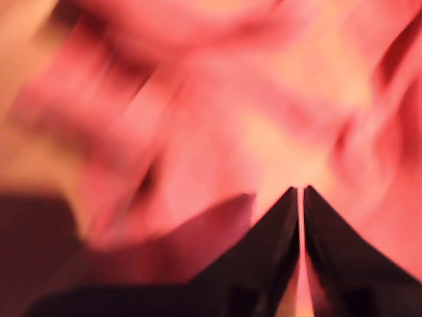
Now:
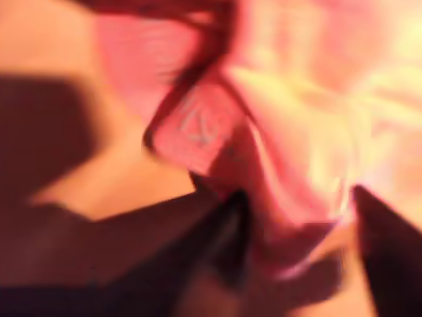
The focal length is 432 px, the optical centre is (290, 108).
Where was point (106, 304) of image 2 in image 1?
on the gripper
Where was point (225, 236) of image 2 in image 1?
on the gripper
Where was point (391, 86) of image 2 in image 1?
hidden
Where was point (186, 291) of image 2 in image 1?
on the gripper
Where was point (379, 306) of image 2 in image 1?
on the gripper
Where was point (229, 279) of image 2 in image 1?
on the gripper
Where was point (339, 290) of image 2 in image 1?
out of view
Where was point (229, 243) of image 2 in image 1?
on the gripper
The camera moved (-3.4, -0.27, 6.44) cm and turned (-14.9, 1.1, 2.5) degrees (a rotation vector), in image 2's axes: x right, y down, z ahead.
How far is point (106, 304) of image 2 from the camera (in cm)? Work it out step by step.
Same point in image 1: it moves with the camera, so can't triangulate
Depth: about 5.5 cm
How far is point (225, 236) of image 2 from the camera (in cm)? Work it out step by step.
Same point in image 1: it moves with the camera, so can't triangulate
Depth: about 10.3 cm
